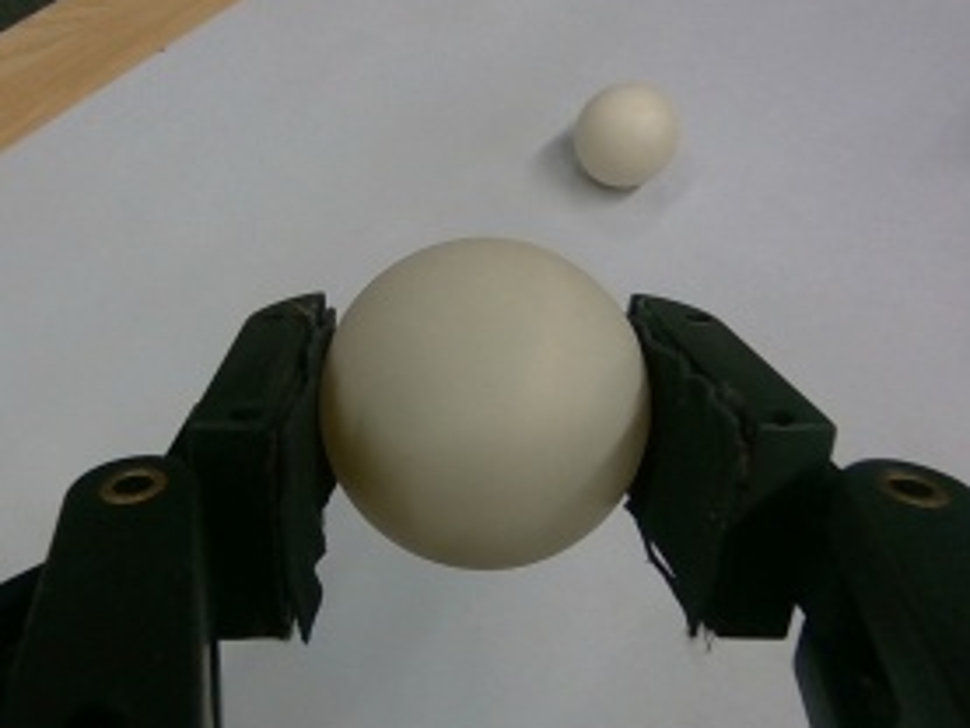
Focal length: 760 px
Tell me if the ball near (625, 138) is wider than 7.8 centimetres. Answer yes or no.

no

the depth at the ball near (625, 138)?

About 28.6 centimetres.

